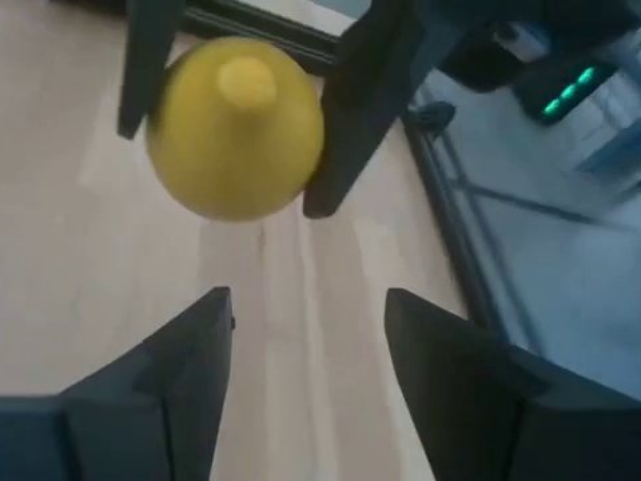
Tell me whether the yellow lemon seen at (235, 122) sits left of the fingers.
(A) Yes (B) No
A
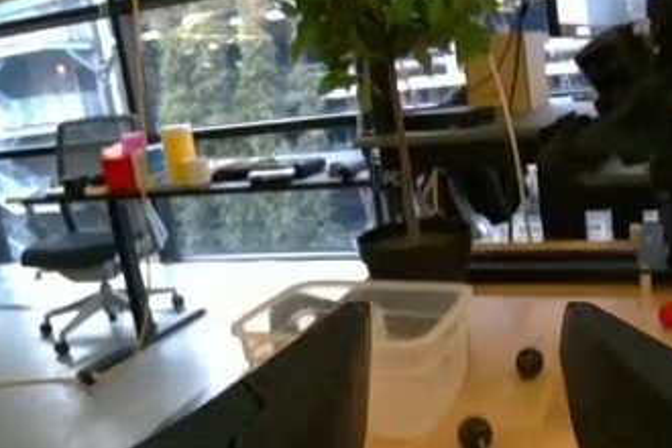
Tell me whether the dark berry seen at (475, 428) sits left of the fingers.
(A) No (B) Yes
A
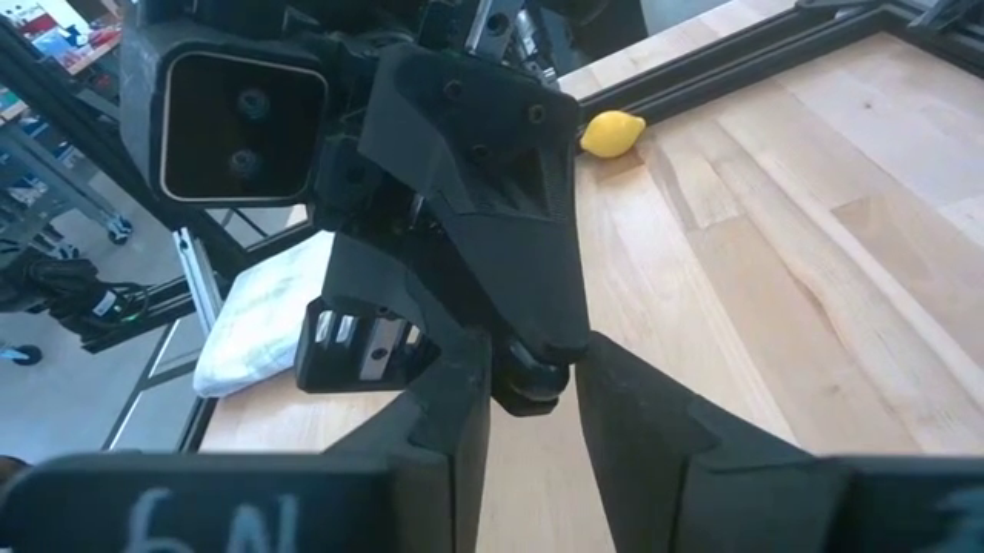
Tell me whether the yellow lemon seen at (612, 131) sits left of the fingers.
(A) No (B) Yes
A
